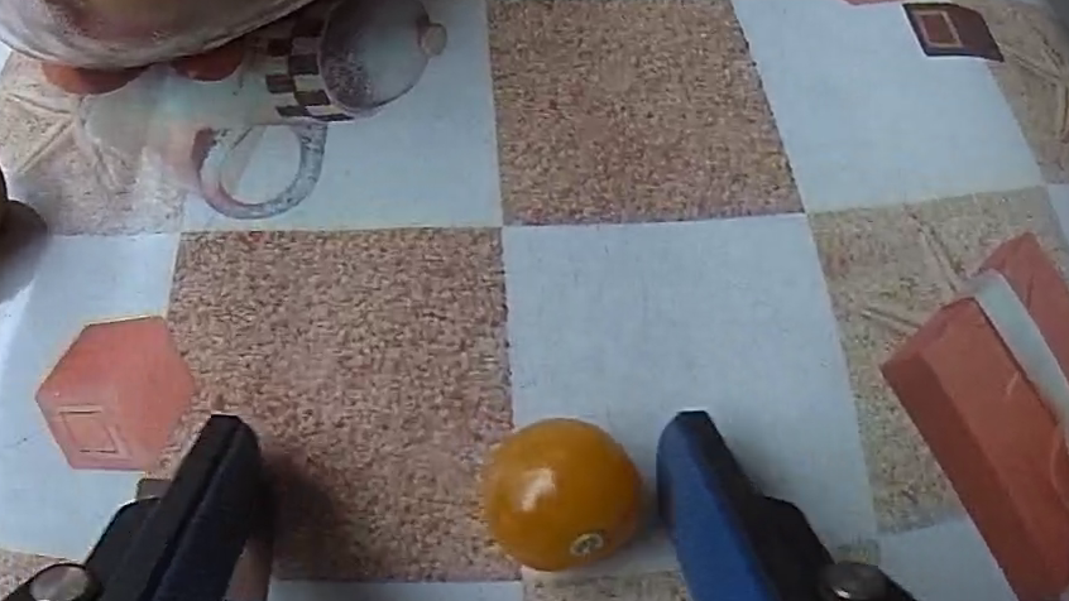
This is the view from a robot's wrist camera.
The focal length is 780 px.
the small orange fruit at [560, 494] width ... 2.3 centimetres.
